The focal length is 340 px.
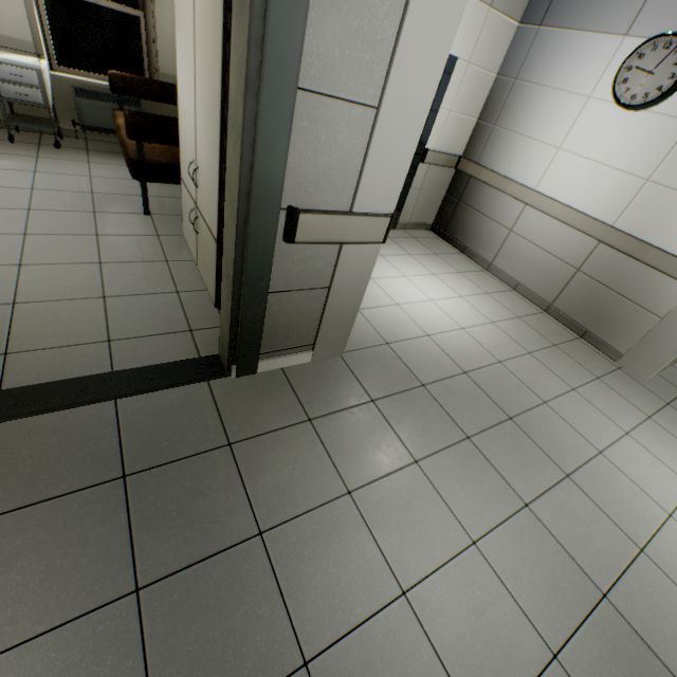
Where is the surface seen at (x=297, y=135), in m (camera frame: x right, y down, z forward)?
(-0.18, -0.88, 1.47)

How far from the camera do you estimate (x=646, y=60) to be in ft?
10.3

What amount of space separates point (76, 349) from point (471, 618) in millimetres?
2595

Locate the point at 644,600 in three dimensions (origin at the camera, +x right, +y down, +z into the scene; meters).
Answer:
(1.62, 1.39, 1.79)

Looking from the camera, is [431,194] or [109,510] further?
[431,194]

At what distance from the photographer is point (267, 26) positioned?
1162 millimetres

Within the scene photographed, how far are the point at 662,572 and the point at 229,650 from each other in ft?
7.79

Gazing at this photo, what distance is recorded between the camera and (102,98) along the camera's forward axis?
4648 mm

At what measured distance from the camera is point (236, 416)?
2025mm

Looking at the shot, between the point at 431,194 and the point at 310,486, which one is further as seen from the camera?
the point at 431,194

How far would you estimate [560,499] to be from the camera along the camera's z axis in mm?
2148

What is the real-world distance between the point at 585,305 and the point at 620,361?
27.7 inches

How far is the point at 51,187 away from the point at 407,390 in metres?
4.19

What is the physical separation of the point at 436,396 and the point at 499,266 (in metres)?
2.97

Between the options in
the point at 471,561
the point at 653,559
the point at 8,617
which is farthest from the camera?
the point at 653,559

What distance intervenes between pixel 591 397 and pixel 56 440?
3.98 m

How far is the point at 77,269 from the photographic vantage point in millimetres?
2684

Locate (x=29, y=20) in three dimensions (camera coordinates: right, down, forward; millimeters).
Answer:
(-3633, -3732, 3975)

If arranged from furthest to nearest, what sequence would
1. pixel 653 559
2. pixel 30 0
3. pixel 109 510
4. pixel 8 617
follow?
pixel 30 0, pixel 653 559, pixel 109 510, pixel 8 617

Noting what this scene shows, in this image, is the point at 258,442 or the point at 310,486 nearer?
the point at 310,486

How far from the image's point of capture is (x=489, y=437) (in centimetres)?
241

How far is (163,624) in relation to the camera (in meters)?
1.27

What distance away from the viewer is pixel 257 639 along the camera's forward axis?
1302mm
